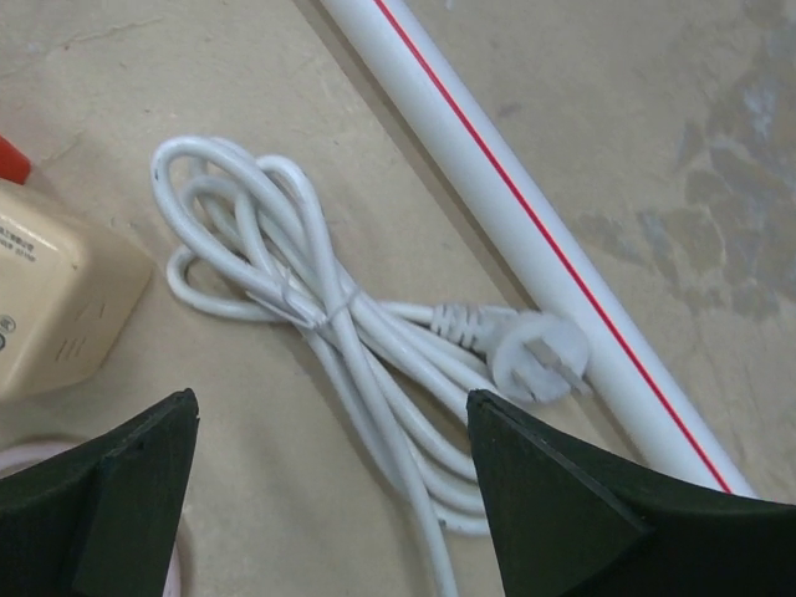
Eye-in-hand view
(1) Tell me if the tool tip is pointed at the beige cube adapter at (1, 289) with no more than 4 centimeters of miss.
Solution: No.
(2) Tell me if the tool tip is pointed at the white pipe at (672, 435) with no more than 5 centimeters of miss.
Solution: No.
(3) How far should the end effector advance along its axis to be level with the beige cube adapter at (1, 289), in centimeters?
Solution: 2.6 centimeters.
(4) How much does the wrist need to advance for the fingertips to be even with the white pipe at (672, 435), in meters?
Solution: 0.015 meters.
